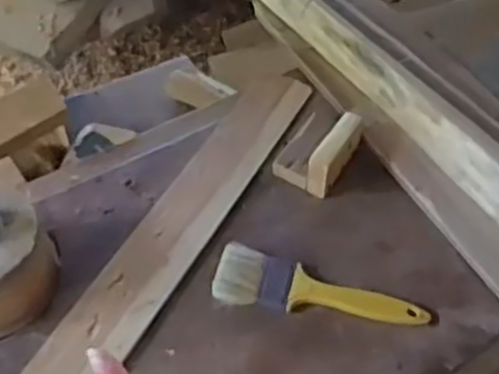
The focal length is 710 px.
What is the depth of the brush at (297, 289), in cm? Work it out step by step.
Opposite edges: (221, 253), (428, 323)
Real size across the view ≈ 18.3 cm
Apparent size = √((428 - 221)² + (323 - 253)²) = 219 px
Distance = focal length × real size / apparent size = 710 × 18.3 / 219 = 59.3 cm
